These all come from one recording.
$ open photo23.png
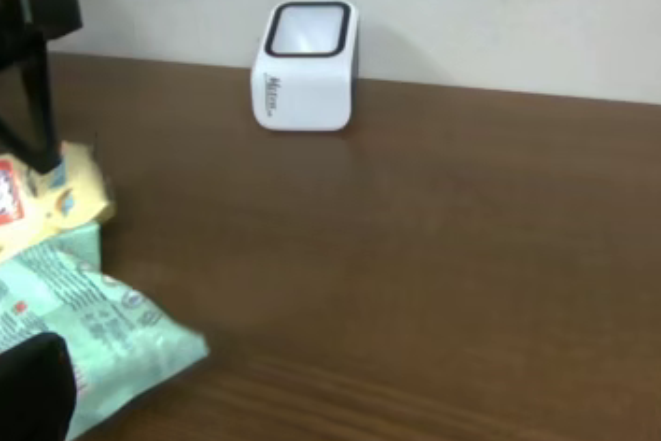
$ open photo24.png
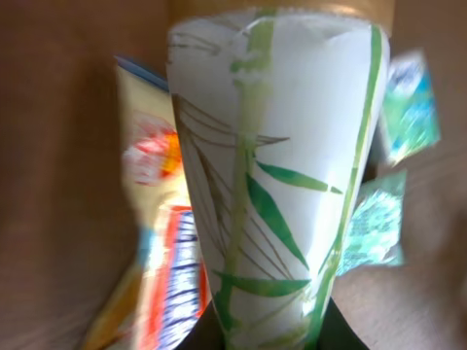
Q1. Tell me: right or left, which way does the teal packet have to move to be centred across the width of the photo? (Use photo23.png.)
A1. right

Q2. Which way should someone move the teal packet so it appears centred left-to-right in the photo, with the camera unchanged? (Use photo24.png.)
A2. left

